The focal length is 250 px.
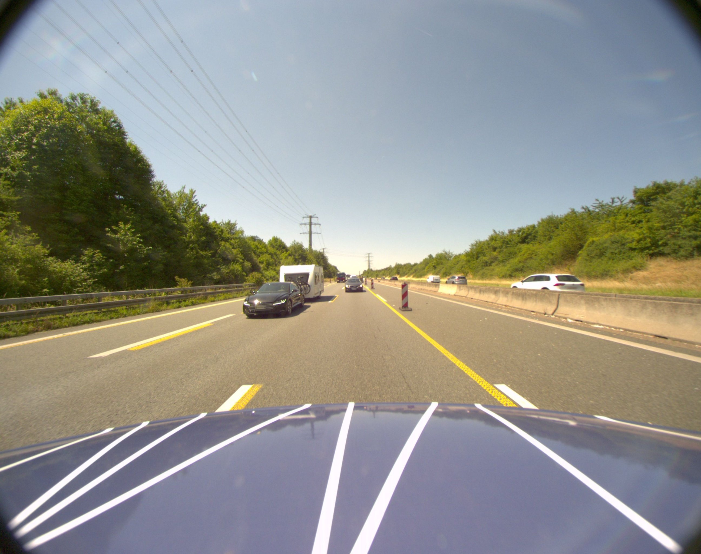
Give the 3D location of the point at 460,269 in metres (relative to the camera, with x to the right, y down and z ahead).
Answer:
(30.81, -2.84, 69.89)

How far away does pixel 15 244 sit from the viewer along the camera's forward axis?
39.7ft

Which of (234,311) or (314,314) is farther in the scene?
(234,311)

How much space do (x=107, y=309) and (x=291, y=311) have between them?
8405 millimetres

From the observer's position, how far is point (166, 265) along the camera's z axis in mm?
21861

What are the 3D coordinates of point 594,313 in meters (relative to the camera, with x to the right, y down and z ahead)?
(6.96, 0.96, 7.05)

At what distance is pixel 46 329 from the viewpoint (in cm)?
863

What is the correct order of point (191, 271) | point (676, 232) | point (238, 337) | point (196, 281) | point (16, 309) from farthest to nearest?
1. point (676, 232)
2. point (196, 281)
3. point (191, 271)
4. point (16, 309)
5. point (238, 337)

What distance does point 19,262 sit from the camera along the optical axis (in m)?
11.9

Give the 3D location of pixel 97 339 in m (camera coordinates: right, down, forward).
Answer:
(-7.82, 1.84, 7.56)

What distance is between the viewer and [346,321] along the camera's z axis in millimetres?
9155

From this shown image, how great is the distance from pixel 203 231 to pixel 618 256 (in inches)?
1989

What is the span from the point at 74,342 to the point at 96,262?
13196 mm

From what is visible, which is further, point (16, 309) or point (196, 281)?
point (196, 281)

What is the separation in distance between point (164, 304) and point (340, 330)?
1285cm

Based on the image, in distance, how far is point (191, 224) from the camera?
87.3 ft

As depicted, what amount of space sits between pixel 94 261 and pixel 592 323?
78.4ft

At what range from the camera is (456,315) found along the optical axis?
1004cm

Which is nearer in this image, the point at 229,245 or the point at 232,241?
the point at 229,245

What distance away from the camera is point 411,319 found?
9359 millimetres

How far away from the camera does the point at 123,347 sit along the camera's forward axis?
6.56m

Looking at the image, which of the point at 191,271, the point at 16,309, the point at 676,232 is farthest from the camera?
the point at 676,232

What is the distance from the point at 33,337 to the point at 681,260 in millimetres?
46134
